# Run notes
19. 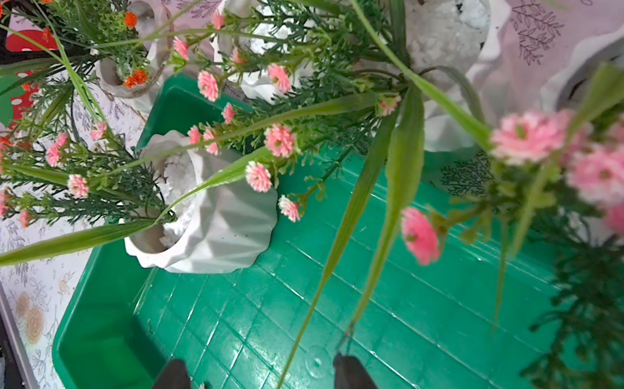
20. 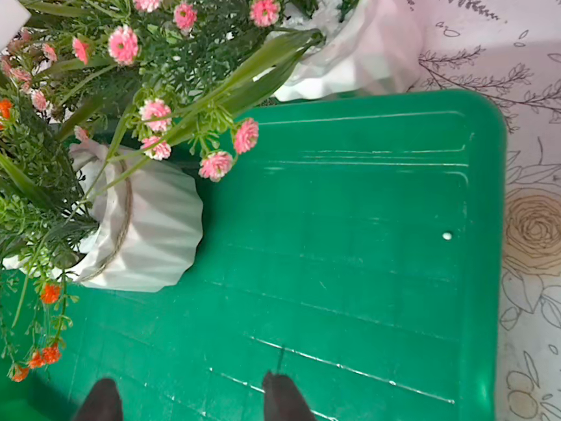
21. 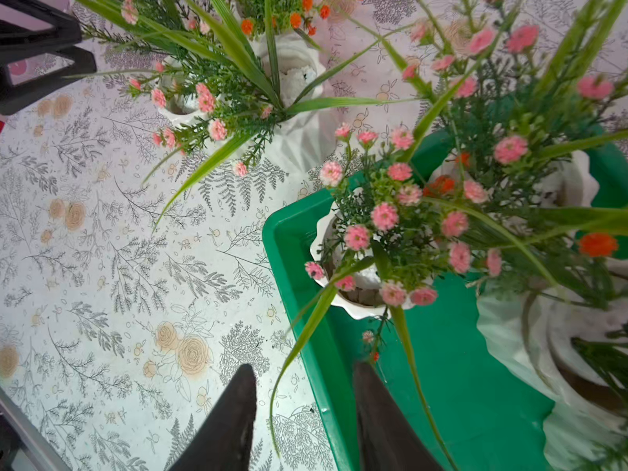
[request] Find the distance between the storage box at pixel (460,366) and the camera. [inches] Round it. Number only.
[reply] 9
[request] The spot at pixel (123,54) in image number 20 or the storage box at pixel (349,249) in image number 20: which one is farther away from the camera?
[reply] storage box at pixel (349,249) in image number 20
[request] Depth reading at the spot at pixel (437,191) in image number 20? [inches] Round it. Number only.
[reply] 10
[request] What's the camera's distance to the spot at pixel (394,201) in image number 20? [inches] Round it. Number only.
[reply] 11
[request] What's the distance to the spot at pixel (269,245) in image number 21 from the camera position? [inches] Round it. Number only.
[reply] 9
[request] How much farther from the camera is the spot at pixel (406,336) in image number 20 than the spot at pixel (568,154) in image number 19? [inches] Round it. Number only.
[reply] 7
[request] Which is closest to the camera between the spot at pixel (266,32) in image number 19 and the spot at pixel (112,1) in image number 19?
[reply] spot at pixel (266,32) in image number 19
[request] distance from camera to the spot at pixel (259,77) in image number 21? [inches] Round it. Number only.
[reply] 7
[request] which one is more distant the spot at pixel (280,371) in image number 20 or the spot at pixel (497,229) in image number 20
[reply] spot at pixel (280,371) in image number 20
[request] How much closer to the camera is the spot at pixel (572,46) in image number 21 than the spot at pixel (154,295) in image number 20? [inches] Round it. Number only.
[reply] 9
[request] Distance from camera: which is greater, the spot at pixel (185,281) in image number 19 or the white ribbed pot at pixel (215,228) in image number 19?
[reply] spot at pixel (185,281) in image number 19
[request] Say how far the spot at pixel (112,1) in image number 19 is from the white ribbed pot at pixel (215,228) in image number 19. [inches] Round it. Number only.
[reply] 7
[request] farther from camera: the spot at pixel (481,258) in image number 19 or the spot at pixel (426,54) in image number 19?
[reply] spot at pixel (481,258) in image number 19
